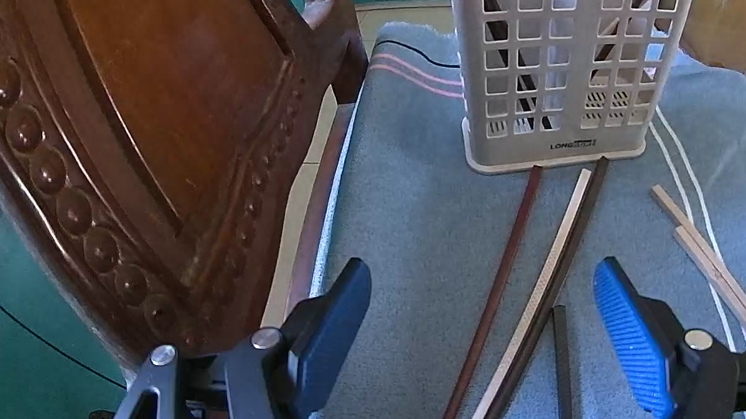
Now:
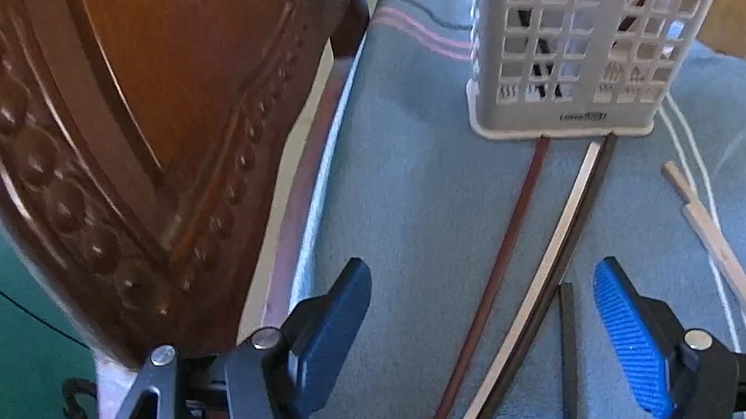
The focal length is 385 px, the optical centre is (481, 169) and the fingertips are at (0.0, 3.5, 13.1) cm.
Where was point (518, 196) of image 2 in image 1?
[513, 225]
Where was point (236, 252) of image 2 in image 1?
[248, 288]
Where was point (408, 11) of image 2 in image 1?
[402, 55]
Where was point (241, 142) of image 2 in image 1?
[248, 193]
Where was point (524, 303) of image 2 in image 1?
[521, 320]
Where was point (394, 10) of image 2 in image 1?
[389, 55]
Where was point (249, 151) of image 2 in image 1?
[257, 199]
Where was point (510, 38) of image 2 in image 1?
[491, 79]
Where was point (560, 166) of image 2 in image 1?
[553, 194]
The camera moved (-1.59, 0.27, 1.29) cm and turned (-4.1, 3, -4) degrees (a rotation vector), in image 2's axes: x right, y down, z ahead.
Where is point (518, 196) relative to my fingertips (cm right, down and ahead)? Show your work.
Match in image 1: (513, 225)
Lens distortion: small
Corrected for the turn = (513, 225) rotated by (4.1, -3, 4) degrees = (490, 198)
Parallax in x = 490 - 518 = -28 px
Pixels from centre = 490 - 481 = 9 px
Depth = (focal length * move right - pixels from centre * move ahead) / parallax = (385 * (-1.59) - 9 * 1.29) / (-28) = (-612.15 - 11.61) / (-28) = -623.76 / (-28) = 22.3 cm
Right of the camera = (x - centre x) * depth / focal length = (518 - 481) * 22.3 / 385 = 2.1 cm
Down from the camera = (y - centre y) * depth / focal length = (196 - 169) * 22.3 / 385 = 1.6 cm
From the fingertips = (right, down, depth) - fingertips = (2.1, 1.6, 22.3) - (0.0, 3.5, 13.1) = (2.1, -1.9, 9.2) cm
Between the fingers? no
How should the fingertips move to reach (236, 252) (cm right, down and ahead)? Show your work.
Match in image 1: (248, 288)
Lens distortion: too large to triangulate
Estimated depth ≈ 12.1 cm
Right of the camera ≈ -9.2 cm
Down from the camera ≈ 3.1 cm
From the fingertips = (right, down, depth) - fingertips = (-9.2, 3.1, 12.1) - (0.0, 3.5, 13.1) = (-9.2, -0.4, -1.0) cm
Between the fingers? no
